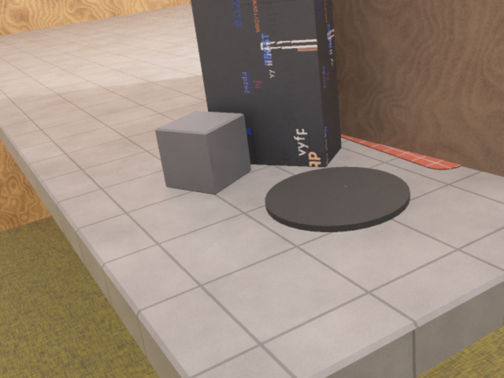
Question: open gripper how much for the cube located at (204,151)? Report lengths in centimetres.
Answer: 6.1

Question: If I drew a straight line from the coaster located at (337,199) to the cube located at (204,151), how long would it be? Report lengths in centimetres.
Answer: 9.2

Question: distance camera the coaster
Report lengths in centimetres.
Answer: 33.9

